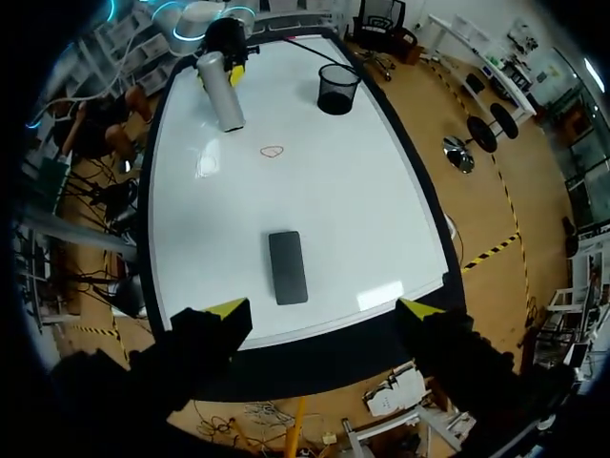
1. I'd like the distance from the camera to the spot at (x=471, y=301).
110.9 cm.
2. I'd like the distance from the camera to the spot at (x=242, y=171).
35.9 cm.
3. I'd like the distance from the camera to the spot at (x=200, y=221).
33.3 cm.
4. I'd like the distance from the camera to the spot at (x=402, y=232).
35.5 cm.
